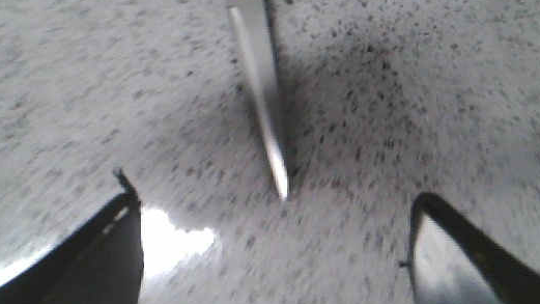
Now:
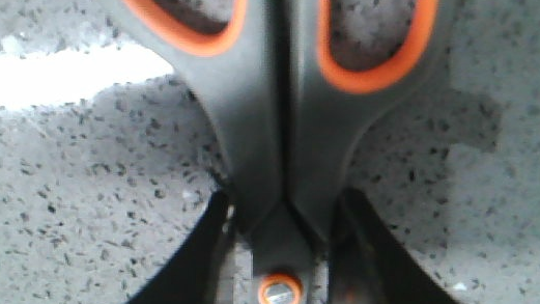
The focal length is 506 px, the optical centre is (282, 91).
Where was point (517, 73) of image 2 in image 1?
out of view
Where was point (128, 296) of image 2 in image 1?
[140, 40]
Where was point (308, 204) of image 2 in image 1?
out of view
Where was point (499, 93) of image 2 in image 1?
out of view
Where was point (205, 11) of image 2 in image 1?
out of view
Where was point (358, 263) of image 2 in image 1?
on the gripper
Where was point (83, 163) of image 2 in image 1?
out of view
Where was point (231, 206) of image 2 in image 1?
on the gripper
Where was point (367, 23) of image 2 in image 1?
out of view
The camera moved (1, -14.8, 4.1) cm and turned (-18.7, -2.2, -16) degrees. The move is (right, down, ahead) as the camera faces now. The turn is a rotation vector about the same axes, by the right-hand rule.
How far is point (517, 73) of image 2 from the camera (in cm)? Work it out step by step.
Match in image 1: out of view, so can't triangulate
Estimated depth ~ 11.7 cm
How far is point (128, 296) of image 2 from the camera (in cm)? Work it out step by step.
Match in image 1: (140, 40)
Lens distortion: small
With the camera's turn undone = (140, 40) rotated by (18.7, 2.2, 16) degrees = (193, -175)
Parallax in y = -175 - 296 = -471 px
Pixels from centre = -175 - 91 = -266 px
Depth = (focal length * move down - pixels from centre * move ahead) / parallax = (506 * (-14.8) - (-266) * 4.1) / (-471) = (-7488.8 - (-1090.6)) / (-471) = -6398.2 / (-471) = 13.6 cm
